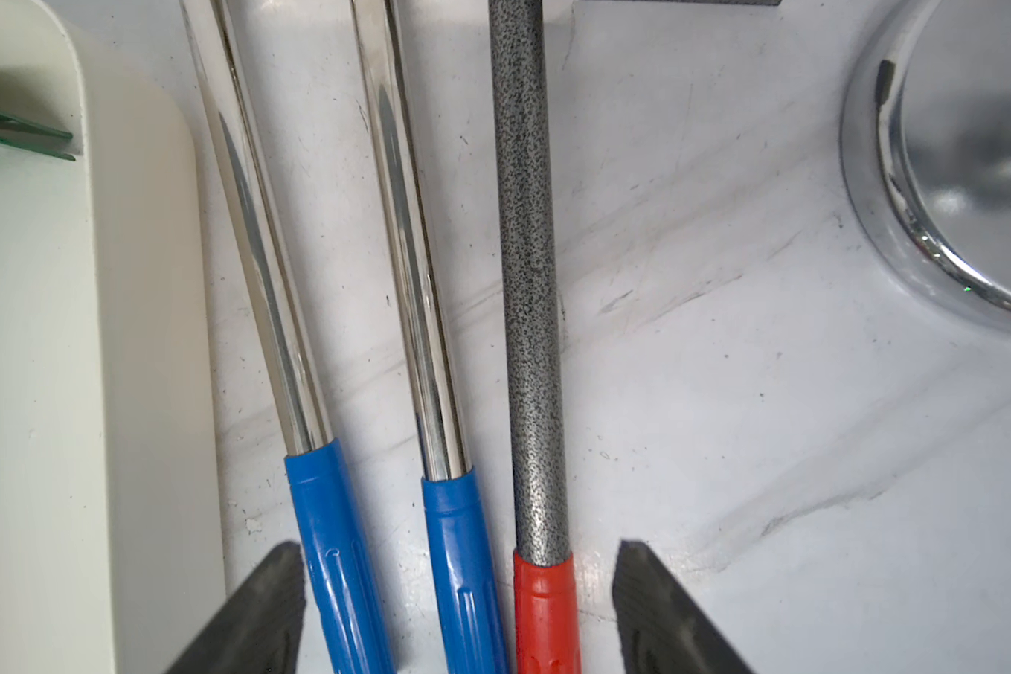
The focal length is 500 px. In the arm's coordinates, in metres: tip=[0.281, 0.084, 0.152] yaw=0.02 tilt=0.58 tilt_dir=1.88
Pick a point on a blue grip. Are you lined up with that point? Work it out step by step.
Blue grip: at (477, 661)
Going straight down, the gripper lands at: (514, 441)
Offset right in the image ≈ -0.016 m
Offset up in the image ≈ -0.087 m
Image right, in the arm's axes = (cos(yaw), sin(yaw)) = (cos(0.02), sin(0.02)) = (1.000, 0.020)
Image up, in the arm's axes = (-sin(yaw), cos(yaw)) = (-0.020, 1.000)
Move = offset right × image right + offset up × image up = -0.016 × (1.000, 0.020) + (-0.087) × (-0.020, 1.000) = (-0.014, -0.087) m
Goal = tip + move = (0.281, 0.084) + (-0.014, -0.087) = (0.267, -0.003) m
Distance to move = √((-0.014)² + (-0.087)²) = 0.088 m
Lined up (within 0.02 m)? 0.088 ≥ 0.02, so no
